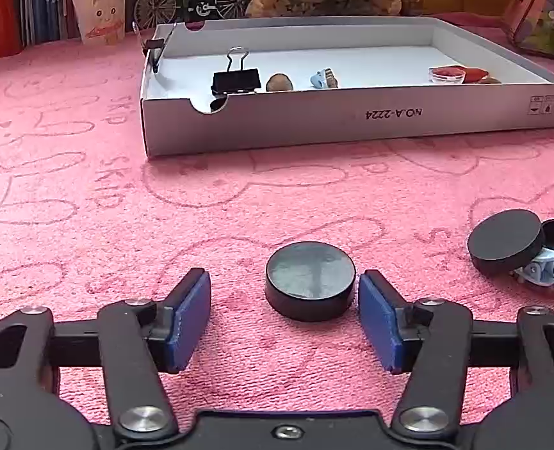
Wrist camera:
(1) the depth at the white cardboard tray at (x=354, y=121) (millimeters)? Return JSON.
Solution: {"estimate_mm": 275}
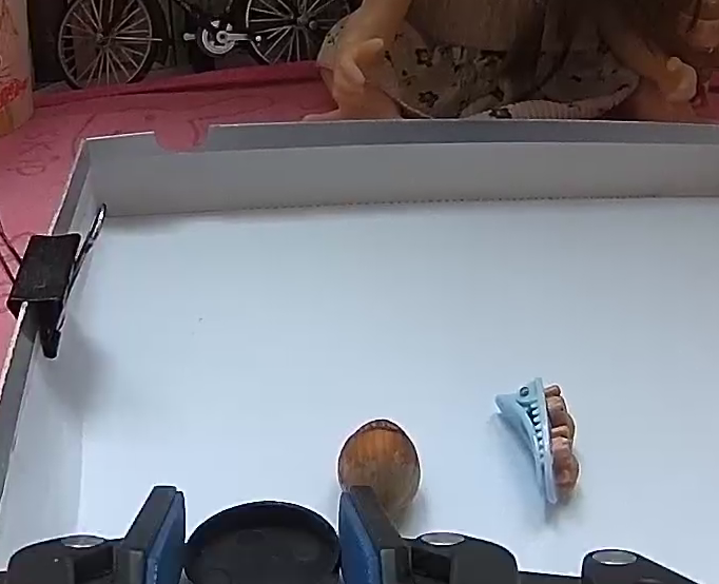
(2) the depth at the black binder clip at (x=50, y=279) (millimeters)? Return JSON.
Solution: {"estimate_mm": 201}
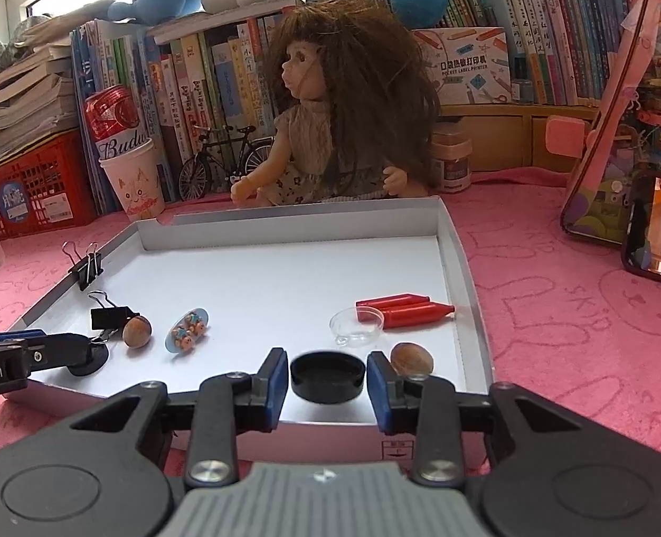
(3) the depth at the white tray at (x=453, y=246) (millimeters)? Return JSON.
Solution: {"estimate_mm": 256}
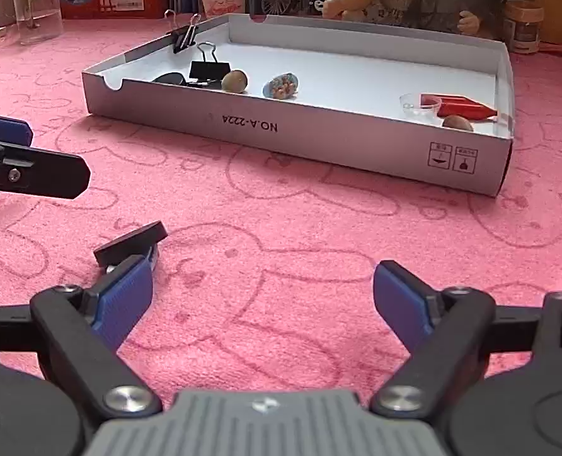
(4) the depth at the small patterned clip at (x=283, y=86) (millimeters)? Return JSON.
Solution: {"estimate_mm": 345}
